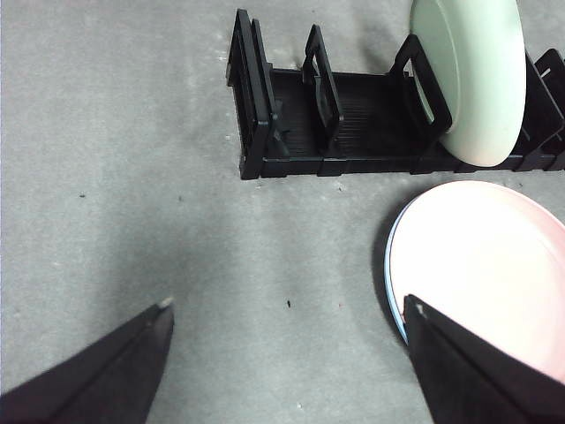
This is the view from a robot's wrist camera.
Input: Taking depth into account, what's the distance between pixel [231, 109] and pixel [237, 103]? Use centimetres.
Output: 1.0 cm
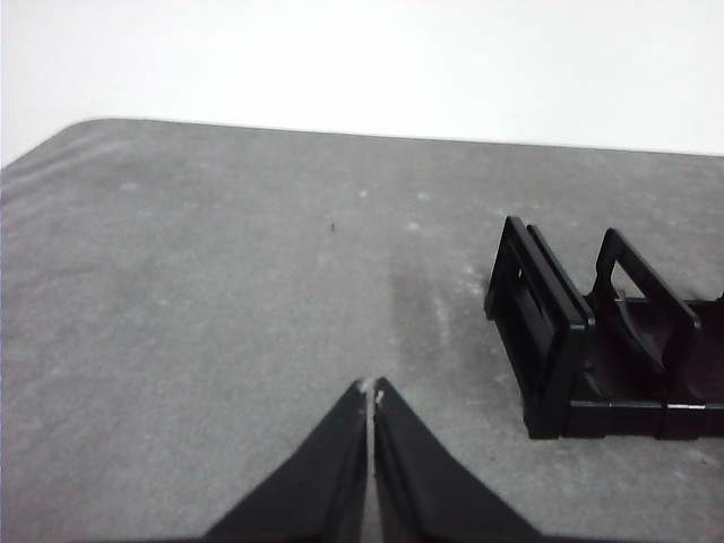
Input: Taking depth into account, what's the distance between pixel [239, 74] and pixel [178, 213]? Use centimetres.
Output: 28.4 cm
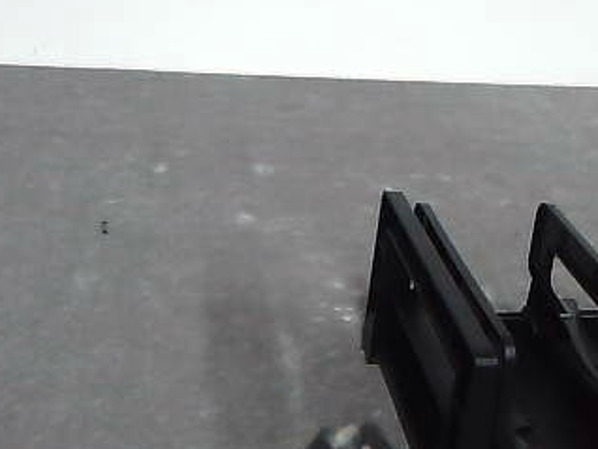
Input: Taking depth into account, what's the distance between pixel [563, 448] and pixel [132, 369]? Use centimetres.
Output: 17.6 cm
